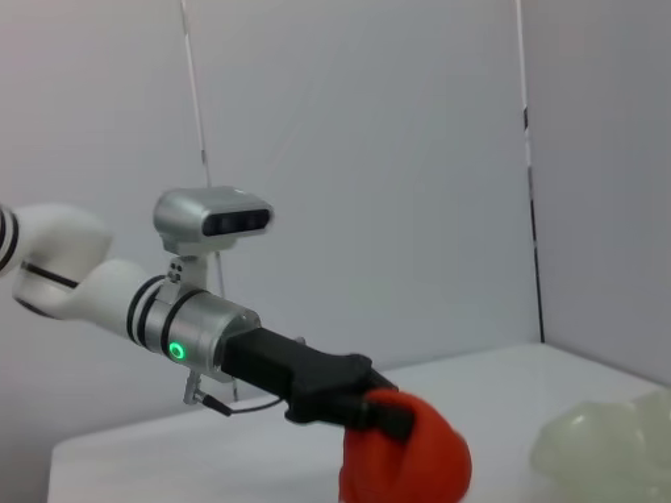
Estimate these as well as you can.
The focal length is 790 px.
How far is the point at [323, 163] from where the picture was taken? Reply in plain English.
Answer: The point at [323, 163] sits about 93.5 centimeters away.
How far is the point at [337, 404] from where the picture was taken? Reply in plain English.
Answer: The point at [337, 404] sits about 51.5 centimeters away.
How far is the point at [528, 159] from where the picture was taken? Reply in plain English.
Answer: The point at [528, 159] sits about 99.5 centimeters away.
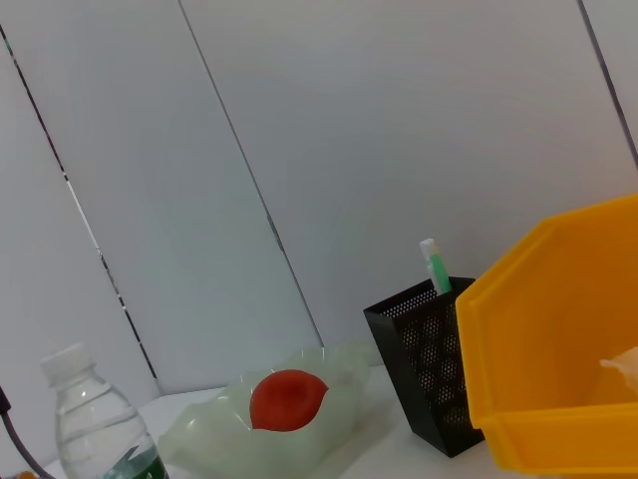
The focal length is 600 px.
How far is the point at [430, 235] from where the picture was taken? Reply in plain English.
Answer: The point at [430, 235] sits about 60.5 centimeters away.
How far is the bottle @ [96, 430] from where the picture was taken? Reply in plain English.
Answer: The bottle @ [96, 430] sits about 41.1 centimeters away.
How far is the green-and-white stick @ [434, 266] from where the picture was taken? Reply in plain English.
Answer: The green-and-white stick @ [434, 266] sits about 48.3 centimeters away.
